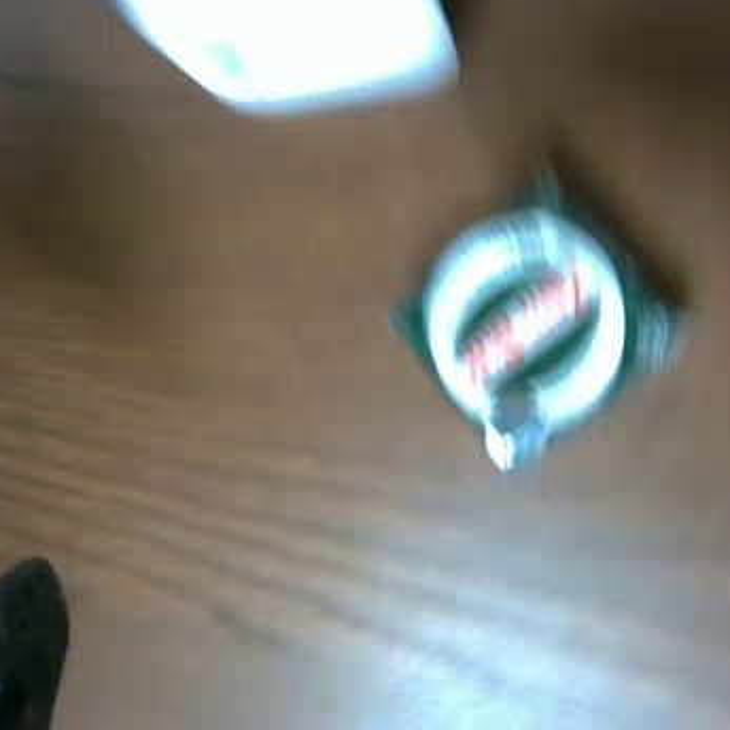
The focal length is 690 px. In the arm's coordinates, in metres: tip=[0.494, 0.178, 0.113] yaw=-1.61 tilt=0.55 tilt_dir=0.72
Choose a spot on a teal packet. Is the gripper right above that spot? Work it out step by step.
Teal packet: pixel (542, 319)
Spot straight below the gripper: (538, 451)
Gap right in the picture ≈ 0.004 m
Gap up in the picture ≈ 0.038 m
Picture right, in the arm's axes = (cos(yaw), sin(yaw)) = (cos(-1.61), sin(-1.61)) = (-0.039, -0.999)
Picture up, in the arm's axes = (-sin(yaw), cos(yaw)) = (0.999, -0.039)
Move = gap right × picture right + gap up × picture up = 0.004 × (-0.039, -0.999) + 0.038 × (0.999, -0.039) = (0.038, -0.005) m
New position = tip + move = (0.494, 0.178) + (0.038, -0.005) = (0.532, 0.173) m
Length of the move = √(0.038² + (-0.005)²) = 0.038 m
Lined up (within 0.02 m)? 0.038 ≥ 0.02, so no
